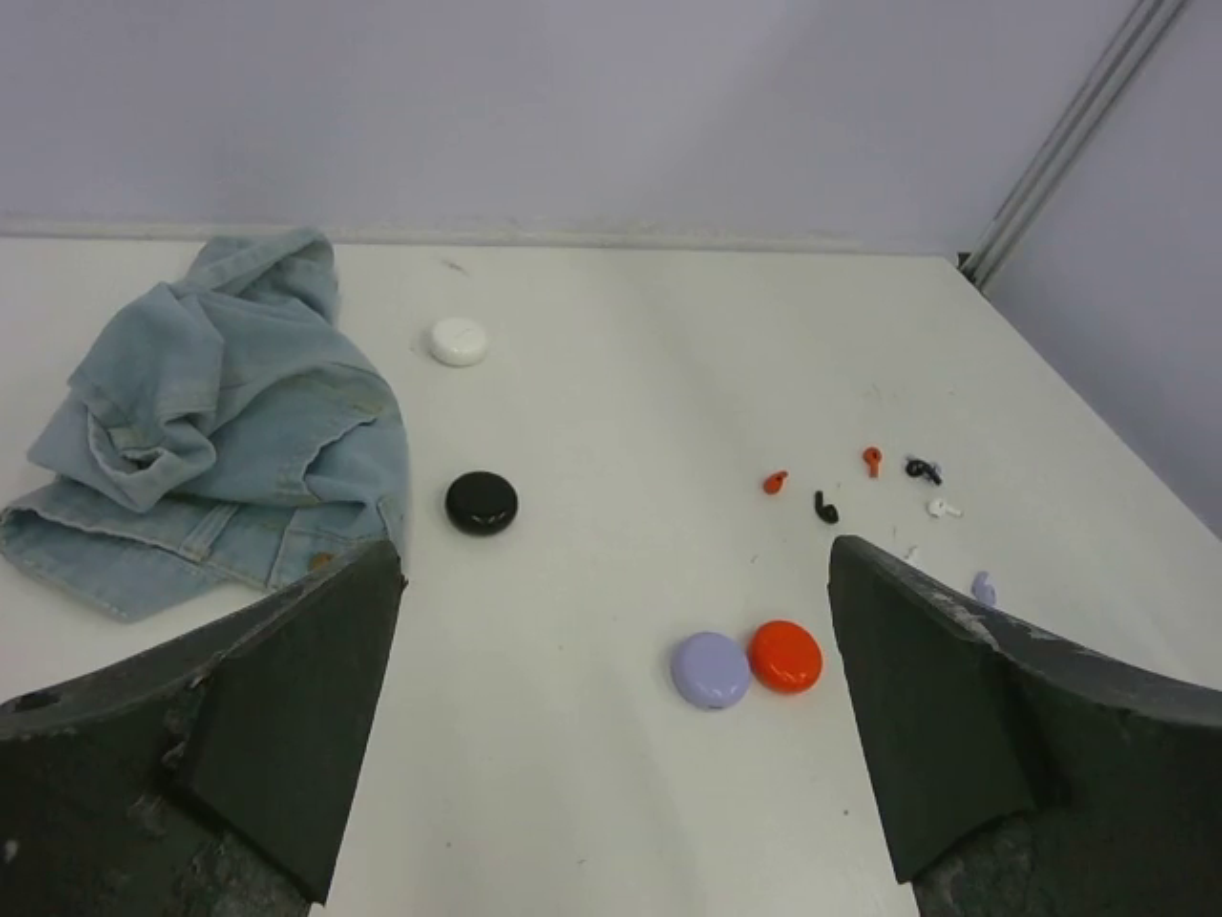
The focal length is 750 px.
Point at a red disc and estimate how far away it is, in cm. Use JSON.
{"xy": [787, 658], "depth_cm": 47.7}
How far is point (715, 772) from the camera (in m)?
0.435
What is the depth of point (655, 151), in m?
0.721
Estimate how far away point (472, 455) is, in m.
0.548
